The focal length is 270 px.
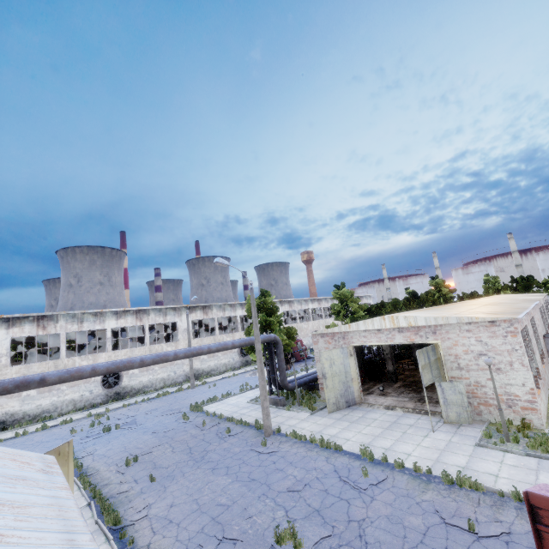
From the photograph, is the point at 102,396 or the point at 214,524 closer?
the point at 214,524

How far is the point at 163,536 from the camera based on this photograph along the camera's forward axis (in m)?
8.89

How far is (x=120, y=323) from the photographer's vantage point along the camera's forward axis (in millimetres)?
31781

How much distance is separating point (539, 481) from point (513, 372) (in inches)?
211

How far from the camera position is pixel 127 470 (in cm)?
1374

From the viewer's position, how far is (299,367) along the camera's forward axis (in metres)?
35.9

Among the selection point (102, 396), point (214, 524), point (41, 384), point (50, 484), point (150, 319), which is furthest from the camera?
point (150, 319)

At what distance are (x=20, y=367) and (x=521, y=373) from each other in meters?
37.5

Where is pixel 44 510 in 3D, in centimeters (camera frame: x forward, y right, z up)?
(304, -255, -262)

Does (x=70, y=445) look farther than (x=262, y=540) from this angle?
No

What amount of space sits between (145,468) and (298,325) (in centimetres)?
4019

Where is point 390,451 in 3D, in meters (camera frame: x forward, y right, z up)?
(12.24, 5.18, -7.90)

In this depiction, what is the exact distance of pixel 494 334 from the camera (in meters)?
13.8

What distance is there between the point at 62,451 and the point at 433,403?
18.6 m

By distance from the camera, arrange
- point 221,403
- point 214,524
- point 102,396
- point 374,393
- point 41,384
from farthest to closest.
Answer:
point 102,396 → point 221,403 → point 374,393 → point 41,384 → point 214,524

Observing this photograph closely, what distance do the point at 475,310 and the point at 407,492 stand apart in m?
13.7

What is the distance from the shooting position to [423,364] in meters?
14.0

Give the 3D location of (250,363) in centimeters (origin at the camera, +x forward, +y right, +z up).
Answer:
(4297, -383, -1390)

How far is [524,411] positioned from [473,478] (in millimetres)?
5693

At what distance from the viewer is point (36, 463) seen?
445cm

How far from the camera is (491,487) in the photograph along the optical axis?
8.95 m

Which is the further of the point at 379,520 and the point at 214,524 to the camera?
the point at 214,524

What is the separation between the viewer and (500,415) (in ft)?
39.1
